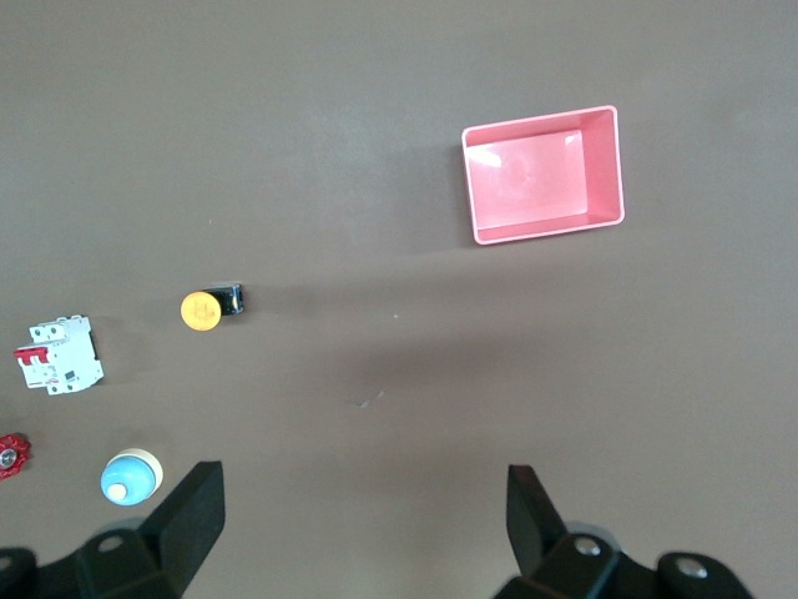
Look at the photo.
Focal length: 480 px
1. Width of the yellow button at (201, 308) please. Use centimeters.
3.9 centimeters.
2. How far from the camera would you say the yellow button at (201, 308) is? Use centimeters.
46.7 centimeters.
